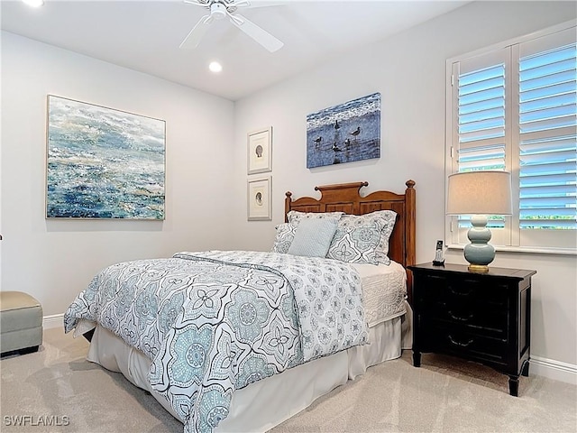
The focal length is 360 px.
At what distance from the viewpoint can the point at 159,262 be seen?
2520mm

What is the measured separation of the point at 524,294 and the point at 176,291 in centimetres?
215

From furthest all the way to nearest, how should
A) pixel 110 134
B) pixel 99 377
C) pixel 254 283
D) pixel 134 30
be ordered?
pixel 110 134, pixel 134 30, pixel 99 377, pixel 254 283

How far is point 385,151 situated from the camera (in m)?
3.43

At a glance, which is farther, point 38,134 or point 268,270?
point 38,134

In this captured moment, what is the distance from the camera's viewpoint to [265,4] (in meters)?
2.55

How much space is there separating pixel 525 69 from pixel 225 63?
9.28 ft

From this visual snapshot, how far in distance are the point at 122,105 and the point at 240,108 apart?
1.58 meters

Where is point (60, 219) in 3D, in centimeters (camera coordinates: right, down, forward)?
(-228, 3, 358)

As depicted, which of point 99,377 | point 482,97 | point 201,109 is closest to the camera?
point 99,377

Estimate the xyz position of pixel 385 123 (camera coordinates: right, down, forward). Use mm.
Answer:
(928, -894, 3434)

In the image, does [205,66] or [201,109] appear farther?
[201,109]

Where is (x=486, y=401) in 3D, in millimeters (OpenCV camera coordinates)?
(1151, 1078, 2086)

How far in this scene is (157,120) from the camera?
14.2 feet

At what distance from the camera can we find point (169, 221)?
4418 mm

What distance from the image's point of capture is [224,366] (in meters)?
1.50

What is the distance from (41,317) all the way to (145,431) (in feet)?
5.53

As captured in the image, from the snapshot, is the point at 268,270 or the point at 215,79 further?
the point at 215,79

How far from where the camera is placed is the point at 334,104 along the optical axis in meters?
3.87

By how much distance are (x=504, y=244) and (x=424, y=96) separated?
141cm

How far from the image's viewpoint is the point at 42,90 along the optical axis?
138 inches

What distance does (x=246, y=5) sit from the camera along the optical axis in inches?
97.9

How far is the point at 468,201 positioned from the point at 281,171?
8.10ft
